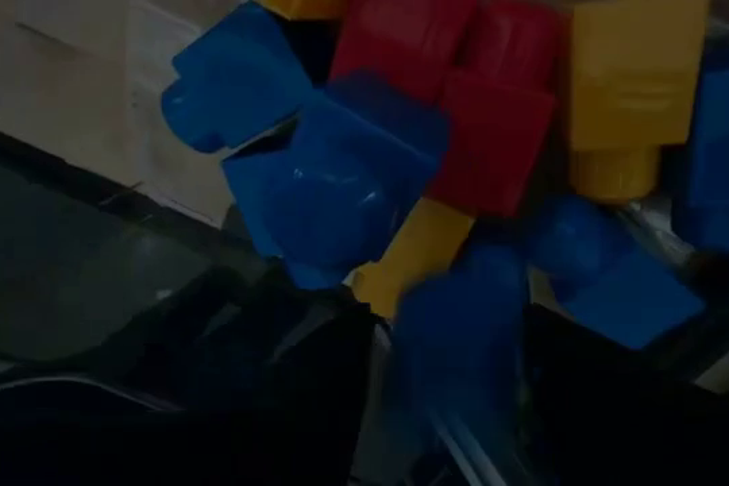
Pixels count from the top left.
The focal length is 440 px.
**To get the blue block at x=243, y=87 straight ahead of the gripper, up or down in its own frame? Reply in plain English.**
In the gripper's frame, pointing straight at the blue block at x=243, y=87 requires the gripper to move up.

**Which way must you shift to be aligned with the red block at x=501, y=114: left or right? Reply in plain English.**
To grasp the red block at x=501, y=114, the jaws have to slide right.

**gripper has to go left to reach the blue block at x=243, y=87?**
Yes

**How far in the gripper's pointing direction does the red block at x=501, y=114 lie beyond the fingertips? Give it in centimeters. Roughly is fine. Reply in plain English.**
Looking down the gripper's axis, the fingertips are behind the red block at x=501, y=114 by 3 cm.

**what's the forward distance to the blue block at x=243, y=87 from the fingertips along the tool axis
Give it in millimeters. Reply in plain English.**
Counting only the direction the gripper points, the blue block at x=243, y=87 is ahead of the jaw tips by 45 mm.

